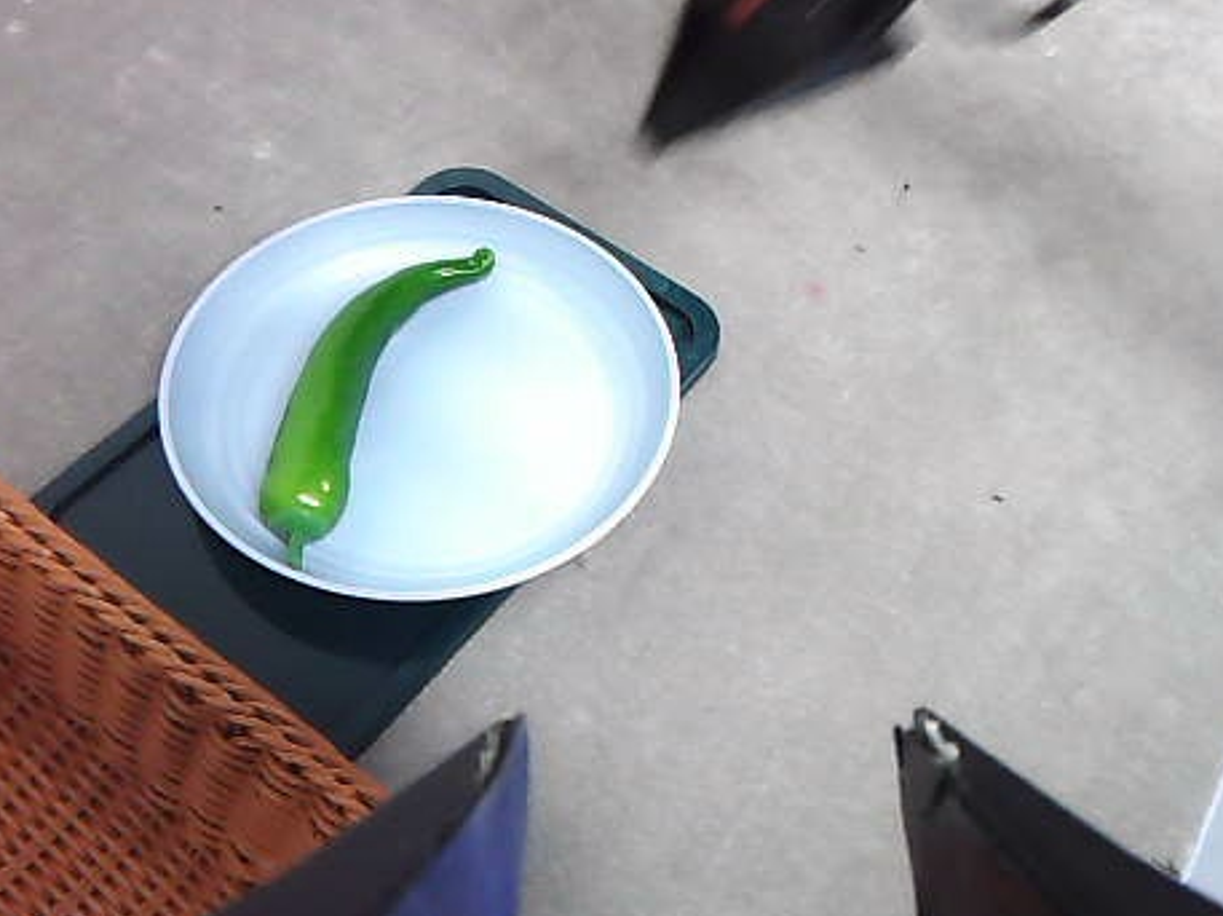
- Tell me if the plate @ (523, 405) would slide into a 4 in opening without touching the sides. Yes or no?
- no
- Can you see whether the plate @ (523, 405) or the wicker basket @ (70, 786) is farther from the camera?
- the plate
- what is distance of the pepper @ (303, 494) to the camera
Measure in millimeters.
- ~452 mm
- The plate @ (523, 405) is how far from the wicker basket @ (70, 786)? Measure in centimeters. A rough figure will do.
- ~22 cm
